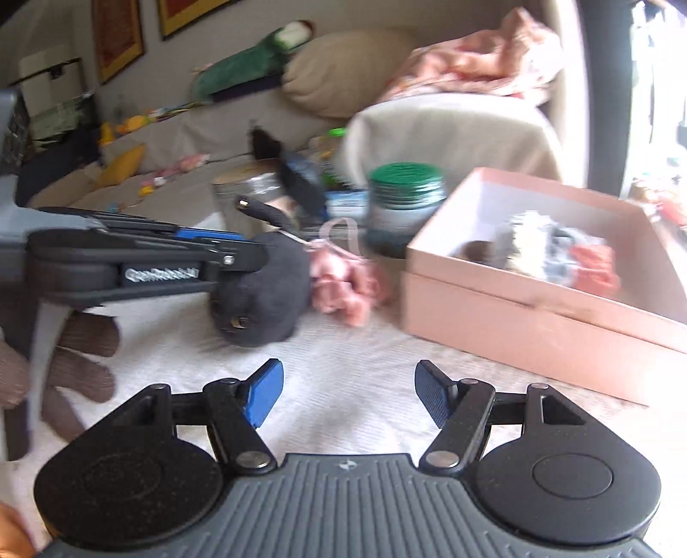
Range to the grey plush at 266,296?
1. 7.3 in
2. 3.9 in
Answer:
1
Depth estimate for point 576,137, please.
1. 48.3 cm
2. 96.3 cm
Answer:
1
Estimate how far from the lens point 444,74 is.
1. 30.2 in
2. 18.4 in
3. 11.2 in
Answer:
2
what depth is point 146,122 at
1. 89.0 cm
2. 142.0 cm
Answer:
2
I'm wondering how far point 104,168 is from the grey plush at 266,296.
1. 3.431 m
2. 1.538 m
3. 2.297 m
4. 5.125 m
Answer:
3
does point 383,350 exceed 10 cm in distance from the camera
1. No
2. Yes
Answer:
2
